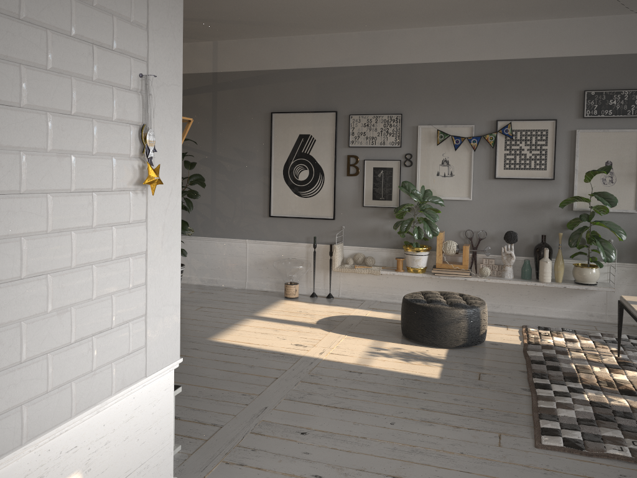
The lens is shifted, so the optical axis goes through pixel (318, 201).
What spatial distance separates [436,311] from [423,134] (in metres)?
2.20

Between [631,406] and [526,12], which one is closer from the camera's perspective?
[631,406]

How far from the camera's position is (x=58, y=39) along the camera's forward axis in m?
1.64

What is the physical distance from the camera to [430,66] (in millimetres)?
5911

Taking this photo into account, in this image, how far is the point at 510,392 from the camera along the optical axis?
141 inches

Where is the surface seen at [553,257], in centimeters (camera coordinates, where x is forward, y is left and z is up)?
(559, -239, -57)

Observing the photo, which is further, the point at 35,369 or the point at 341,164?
the point at 341,164

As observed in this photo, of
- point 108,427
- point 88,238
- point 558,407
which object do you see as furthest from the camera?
point 558,407

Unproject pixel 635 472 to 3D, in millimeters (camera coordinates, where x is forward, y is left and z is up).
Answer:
(2631, -1515, -1296)

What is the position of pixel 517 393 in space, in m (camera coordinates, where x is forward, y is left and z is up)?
(3.57, -1.29, -1.25)

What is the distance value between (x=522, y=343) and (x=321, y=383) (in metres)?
1.98

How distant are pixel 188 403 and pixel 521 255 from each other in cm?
379

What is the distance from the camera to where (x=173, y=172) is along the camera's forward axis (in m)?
2.24

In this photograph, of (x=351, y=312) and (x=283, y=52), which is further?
(x=283, y=52)

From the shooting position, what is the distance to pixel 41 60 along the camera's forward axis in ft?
5.20

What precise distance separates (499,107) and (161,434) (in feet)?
15.4

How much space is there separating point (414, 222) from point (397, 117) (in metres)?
1.17

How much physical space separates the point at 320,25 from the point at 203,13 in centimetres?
124

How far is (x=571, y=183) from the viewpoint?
5.51 metres

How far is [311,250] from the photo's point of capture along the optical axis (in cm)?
641

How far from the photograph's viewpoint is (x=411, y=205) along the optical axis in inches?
222

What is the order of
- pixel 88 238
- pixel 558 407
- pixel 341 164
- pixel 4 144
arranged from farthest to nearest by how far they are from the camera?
pixel 341 164 → pixel 558 407 → pixel 88 238 → pixel 4 144

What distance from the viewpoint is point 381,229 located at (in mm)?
6142
